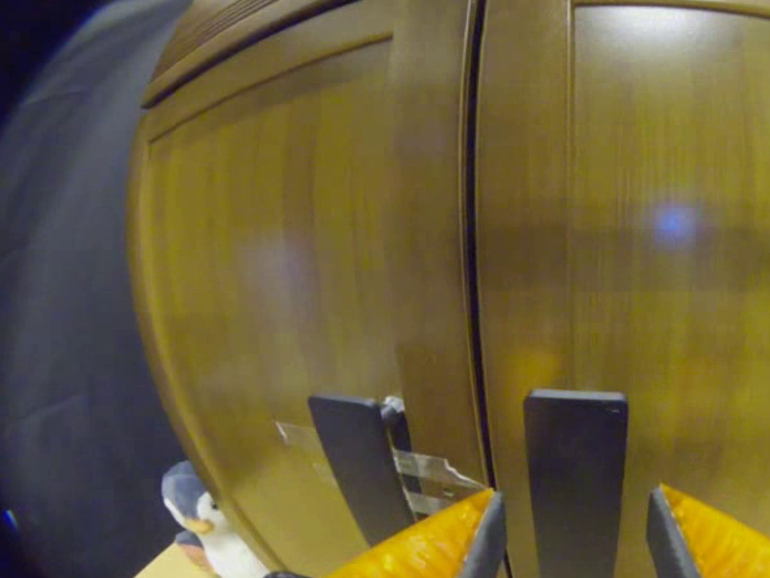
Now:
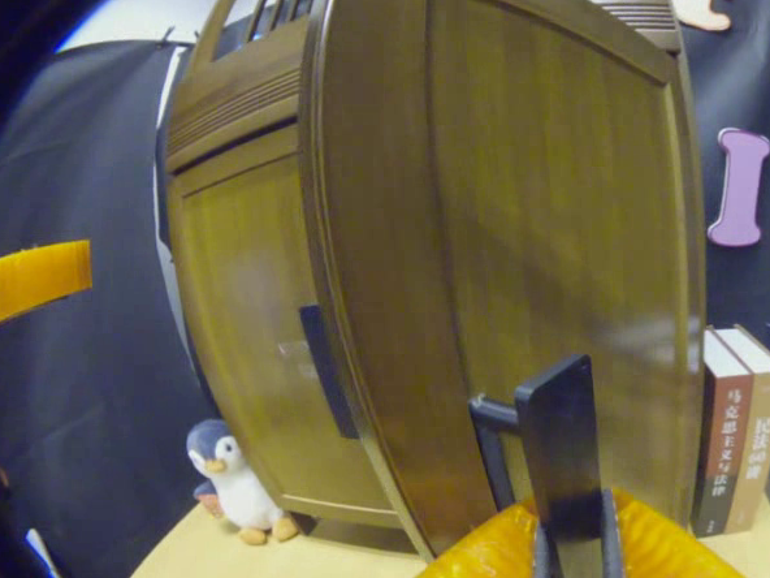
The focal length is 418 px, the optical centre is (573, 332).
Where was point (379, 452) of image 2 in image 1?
moved
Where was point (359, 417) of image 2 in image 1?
moved
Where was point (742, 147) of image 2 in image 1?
out of view
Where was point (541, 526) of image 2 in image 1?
on the gripper
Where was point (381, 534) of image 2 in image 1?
out of view
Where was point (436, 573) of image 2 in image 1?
on the gripper
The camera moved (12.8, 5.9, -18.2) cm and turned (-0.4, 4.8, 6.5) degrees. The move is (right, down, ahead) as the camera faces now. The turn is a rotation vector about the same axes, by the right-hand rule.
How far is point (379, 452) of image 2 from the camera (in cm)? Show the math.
In image 1: it moved, so can't triangulate
Estimated depth ≈ 11.9 cm
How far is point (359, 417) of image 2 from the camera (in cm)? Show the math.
In image 1: it moved, so can't triangulate
Estimated depth ≈ 11.7 cm
